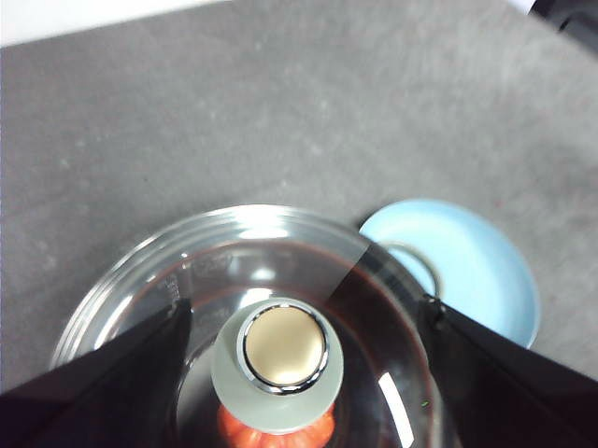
What's the depth to the round knob?
A: 0.096 meters
B: 0.206 meters
Answer:
B
The round knob: how wide?
A: 0.136 meters
B: 0.072 meters
C: 0.038 meters
D: 0.020 meters
Answer:
C
